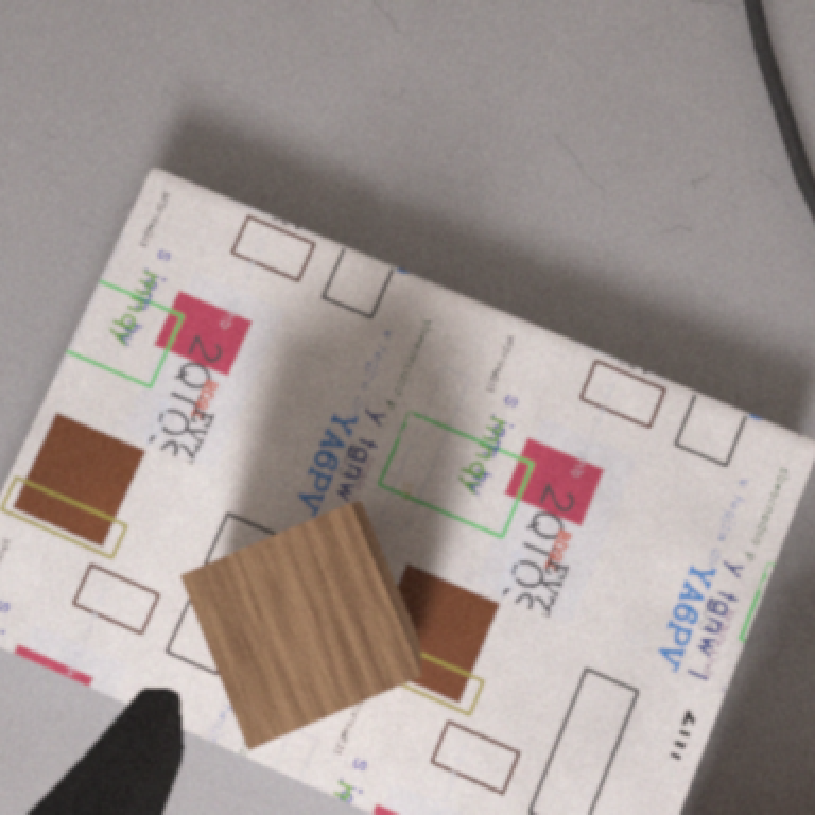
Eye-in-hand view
How far do the arm's fingertips sit from the cube?
=> approx 7 cm
How far across, left or right, is the surface at (625, 179) from the jaws?
=> Probably 4 cm right.
Tell me whether the surface at (109, 204) sits left of the fingers. Answer yes or no.
=> yes
Advance the TCP 6 cm along its approach direction: would it remain short of the book? Answer yes or no.
=> yes
Along the tool's pointing axis, how far past the tip is the surface at (109, 204)?
=> About 14 cm, forward only.
Along the approach vector, what's the offset from the TCP to the surface at (625, 179)?
=> About 14 cm along the axis.
In the picture from the camera on the wrist, what's the up/down difference between the surface at (625, 179) and the gripper's direction line?
=> About 7 cm up.
